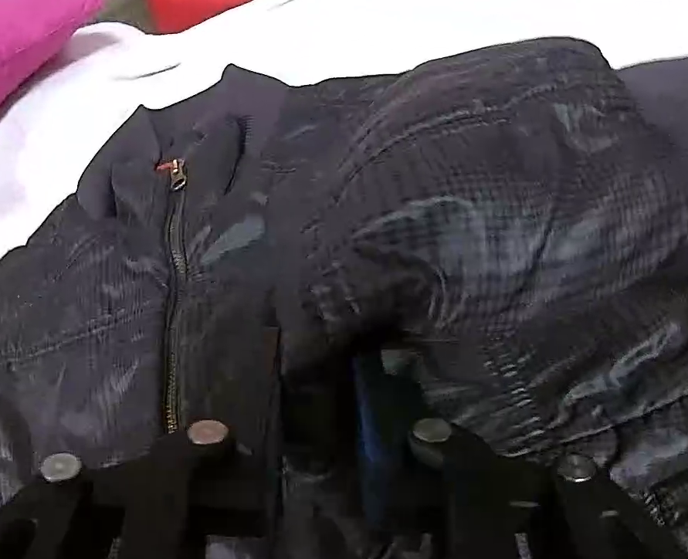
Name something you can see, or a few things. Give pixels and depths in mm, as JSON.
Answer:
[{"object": "zipper", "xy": [172, 276], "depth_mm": 234}]

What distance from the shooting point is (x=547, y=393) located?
5.29 inches

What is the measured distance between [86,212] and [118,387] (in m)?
0.15

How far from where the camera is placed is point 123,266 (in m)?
0.25

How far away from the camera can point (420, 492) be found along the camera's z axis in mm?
74

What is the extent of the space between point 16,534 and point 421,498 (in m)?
0.07

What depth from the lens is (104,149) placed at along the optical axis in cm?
32.6

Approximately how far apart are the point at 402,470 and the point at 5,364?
0.888ft

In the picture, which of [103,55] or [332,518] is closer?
[332,518]

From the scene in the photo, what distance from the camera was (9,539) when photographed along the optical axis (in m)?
0.05

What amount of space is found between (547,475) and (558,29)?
344mm

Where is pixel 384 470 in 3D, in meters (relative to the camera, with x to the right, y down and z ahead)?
(0.007, 0.034, 0.078)

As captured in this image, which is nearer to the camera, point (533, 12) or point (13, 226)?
point (533, 12)

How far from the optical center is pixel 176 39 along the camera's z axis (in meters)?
0.47

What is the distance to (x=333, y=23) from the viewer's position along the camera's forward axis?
0.39 meters

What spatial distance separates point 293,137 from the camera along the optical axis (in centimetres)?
26.9

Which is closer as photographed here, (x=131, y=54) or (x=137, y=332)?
(x=137, y=332)

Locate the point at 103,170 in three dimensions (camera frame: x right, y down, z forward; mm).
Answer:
(-177, -77, 311)
